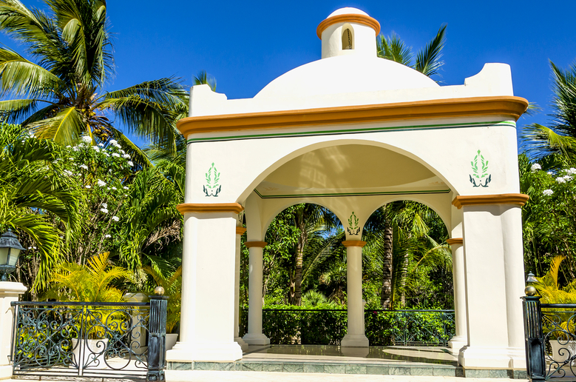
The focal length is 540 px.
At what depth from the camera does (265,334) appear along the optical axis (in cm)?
1387

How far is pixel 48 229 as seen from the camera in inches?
315

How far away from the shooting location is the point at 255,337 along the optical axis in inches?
443

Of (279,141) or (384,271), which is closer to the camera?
(279,141)

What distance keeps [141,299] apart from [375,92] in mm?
6149

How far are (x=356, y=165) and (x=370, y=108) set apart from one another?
11.3ft

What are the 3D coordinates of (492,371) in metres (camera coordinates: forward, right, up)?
(6.90, 2.64, -2.32)

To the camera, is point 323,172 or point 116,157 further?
point 116,157

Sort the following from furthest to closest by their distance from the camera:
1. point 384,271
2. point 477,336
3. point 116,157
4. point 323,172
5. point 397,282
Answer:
1. point 397,282
2. point 384,271
3. point 116,157
4. point 323,172
5. point 477,336

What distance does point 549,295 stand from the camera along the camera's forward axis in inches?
383

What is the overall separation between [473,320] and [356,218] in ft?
15.5

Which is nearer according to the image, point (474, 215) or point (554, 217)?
point (474, 215)

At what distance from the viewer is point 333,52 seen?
1105cm

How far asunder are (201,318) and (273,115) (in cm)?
320

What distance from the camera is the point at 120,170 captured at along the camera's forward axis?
14.2m

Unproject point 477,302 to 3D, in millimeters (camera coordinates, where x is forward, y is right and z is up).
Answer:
(7170, 2525, -1485)

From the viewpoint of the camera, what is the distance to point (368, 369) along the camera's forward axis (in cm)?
777

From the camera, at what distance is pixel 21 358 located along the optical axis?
23.7 ft

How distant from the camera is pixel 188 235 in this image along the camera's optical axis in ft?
26.8

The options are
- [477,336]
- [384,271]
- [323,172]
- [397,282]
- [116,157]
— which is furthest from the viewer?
[397,282]

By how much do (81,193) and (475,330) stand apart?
8405 mm

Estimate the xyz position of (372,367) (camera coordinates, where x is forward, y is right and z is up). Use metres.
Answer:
(7.77, 1.23, -2.56)

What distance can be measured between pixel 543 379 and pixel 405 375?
2113 millimetres
